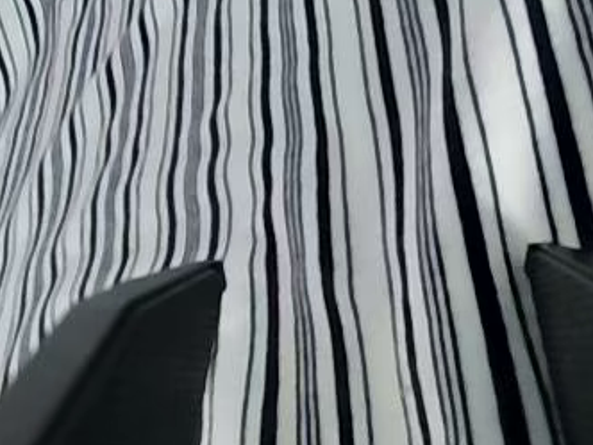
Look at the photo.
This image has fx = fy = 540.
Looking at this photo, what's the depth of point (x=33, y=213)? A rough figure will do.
Around 24 cm.

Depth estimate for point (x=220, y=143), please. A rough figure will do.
I'd estimate 18 cm.

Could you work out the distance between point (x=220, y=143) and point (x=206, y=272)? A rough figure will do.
I'd say 9 cm.

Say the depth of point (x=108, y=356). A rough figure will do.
About 6 cm.

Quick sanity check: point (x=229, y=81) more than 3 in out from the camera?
Yes

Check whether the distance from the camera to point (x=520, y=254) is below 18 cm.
Yes

